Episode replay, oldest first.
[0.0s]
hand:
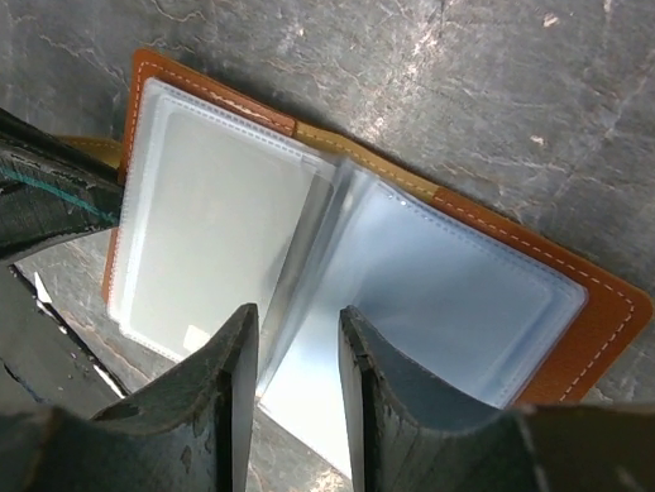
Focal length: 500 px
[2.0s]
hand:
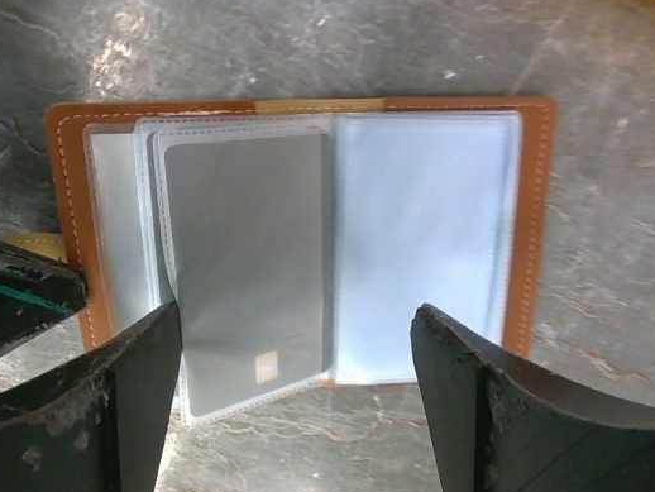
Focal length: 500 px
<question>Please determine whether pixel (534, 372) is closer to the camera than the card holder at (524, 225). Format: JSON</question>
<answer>{"value": true}</answer>
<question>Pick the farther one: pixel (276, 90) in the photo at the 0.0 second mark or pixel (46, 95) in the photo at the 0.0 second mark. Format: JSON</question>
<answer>{"value": "pixel (46, 95) in the photo at the 0.0 second mark"}</answer>
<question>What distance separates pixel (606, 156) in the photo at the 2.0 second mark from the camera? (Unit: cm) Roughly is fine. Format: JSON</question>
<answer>{"value_cm": 18}</answer>
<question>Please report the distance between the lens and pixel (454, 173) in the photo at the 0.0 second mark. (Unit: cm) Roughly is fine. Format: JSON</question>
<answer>{"value_cm": 13}</answer>
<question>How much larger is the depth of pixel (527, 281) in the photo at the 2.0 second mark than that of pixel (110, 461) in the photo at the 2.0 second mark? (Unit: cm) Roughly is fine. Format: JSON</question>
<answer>{"value_cm": 10}</answer>
